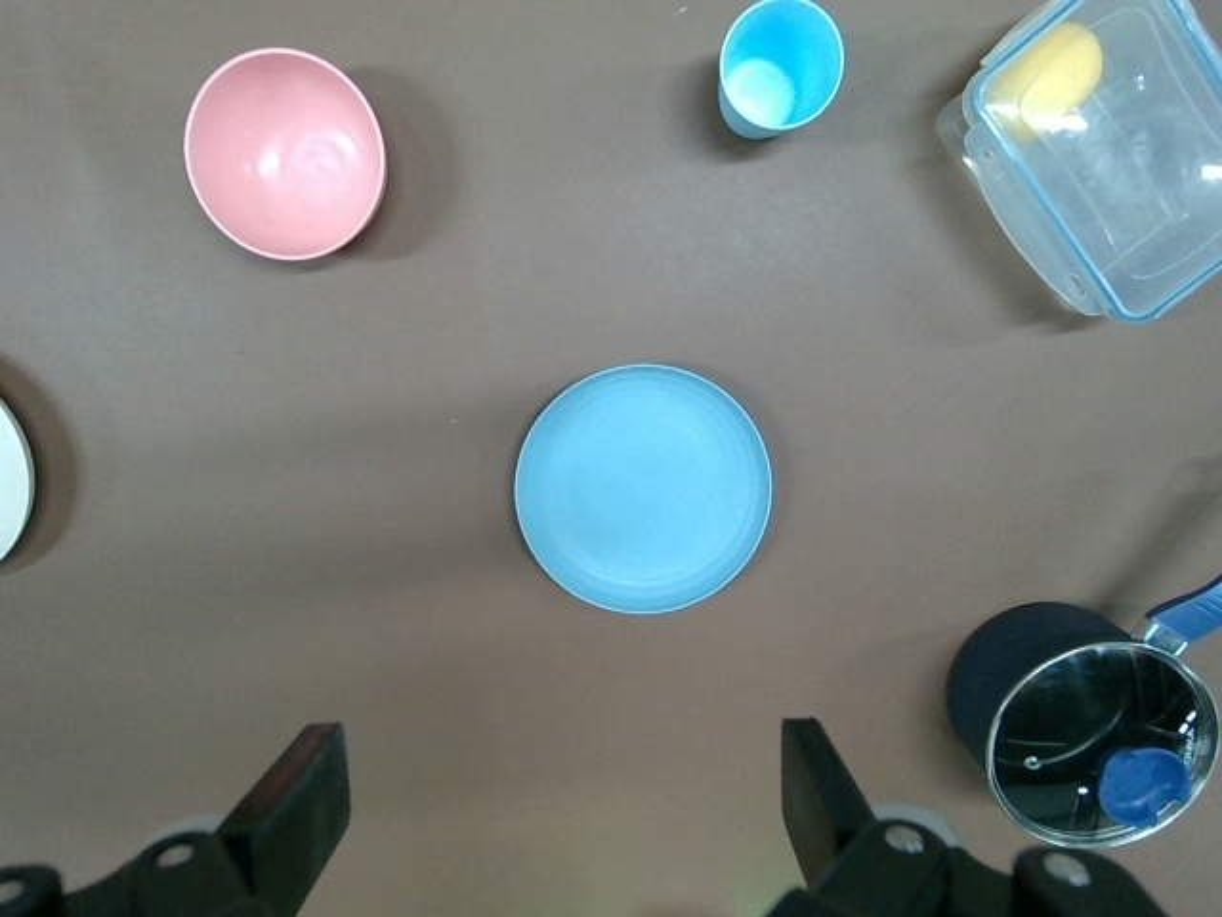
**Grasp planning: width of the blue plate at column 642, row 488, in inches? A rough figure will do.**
Roughly 8 inches.

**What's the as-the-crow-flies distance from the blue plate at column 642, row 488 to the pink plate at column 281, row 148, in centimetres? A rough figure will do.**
I'd say 37 centimetres.

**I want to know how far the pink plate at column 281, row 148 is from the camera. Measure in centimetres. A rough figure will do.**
54 centimetres, roughly.

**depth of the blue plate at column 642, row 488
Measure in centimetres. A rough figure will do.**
Around 59 centimetres.

